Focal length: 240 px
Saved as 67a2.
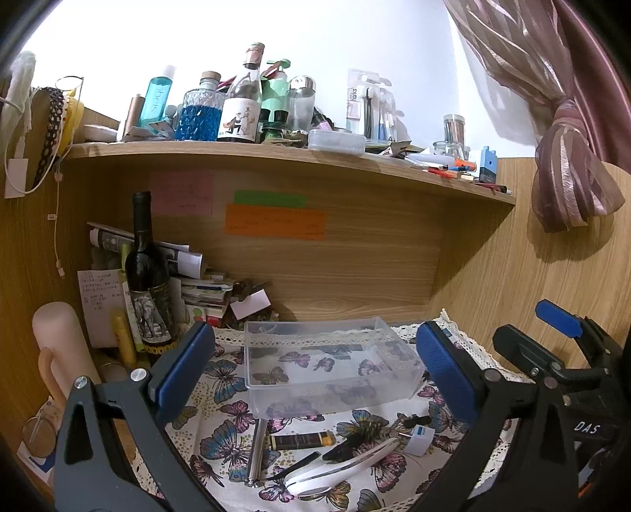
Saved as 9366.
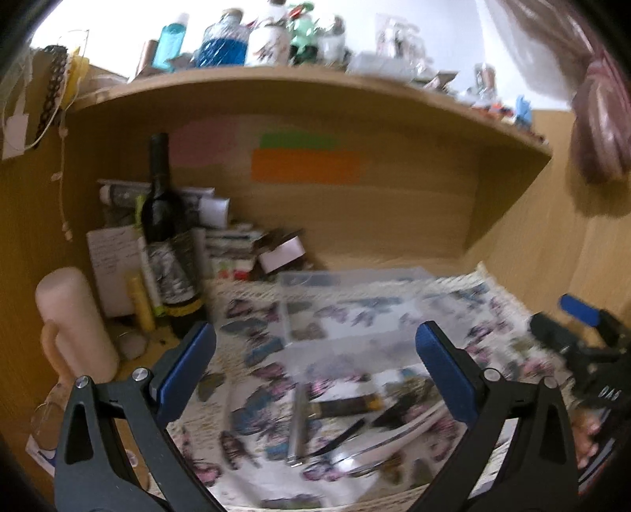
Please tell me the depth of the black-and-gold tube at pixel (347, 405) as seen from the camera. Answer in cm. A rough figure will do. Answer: 23 cm
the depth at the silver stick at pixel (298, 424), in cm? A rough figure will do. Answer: 21 cm
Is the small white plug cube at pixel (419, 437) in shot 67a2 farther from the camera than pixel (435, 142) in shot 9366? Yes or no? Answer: no
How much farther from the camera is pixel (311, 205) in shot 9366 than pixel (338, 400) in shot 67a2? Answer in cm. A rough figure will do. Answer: 17 cm
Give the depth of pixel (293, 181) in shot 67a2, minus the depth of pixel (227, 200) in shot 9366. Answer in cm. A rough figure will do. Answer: 14 cm
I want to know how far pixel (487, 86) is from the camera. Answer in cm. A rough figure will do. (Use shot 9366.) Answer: 33 cm
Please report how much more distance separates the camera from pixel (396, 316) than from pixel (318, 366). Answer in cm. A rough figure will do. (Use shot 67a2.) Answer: 20 cm
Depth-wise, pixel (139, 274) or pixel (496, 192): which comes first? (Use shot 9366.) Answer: pixel (139, 274)
